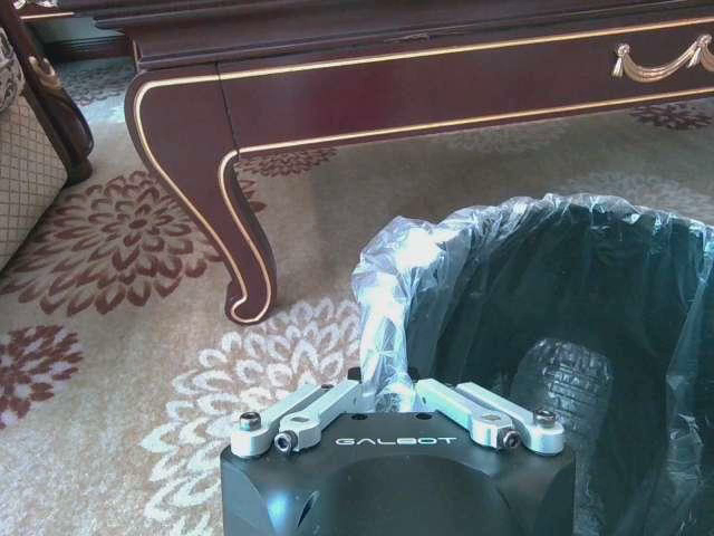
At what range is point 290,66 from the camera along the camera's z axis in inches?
20.22

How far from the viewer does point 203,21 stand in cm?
46.4

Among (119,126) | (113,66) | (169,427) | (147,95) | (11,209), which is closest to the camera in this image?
(147,95)

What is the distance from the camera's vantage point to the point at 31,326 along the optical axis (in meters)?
0.806

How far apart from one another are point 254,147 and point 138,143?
14.3cm

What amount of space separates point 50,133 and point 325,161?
27.11 inches

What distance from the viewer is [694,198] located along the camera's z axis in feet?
3.220

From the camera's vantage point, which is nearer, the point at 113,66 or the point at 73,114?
the point at 73,114

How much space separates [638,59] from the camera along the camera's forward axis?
0.578 metres

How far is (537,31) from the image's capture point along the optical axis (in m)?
0.535

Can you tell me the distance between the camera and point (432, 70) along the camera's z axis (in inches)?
21.41

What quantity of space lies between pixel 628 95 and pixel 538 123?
0.767 m

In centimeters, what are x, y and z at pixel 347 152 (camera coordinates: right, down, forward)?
(-3.6, -35.1, 126.1)

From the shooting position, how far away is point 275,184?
1.147 metres

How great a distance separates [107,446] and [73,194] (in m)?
0.835

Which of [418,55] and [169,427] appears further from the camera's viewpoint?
[169,427]

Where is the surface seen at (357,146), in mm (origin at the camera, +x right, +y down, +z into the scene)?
(-7, -376, 1289)

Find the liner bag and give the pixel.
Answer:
[391, 279]
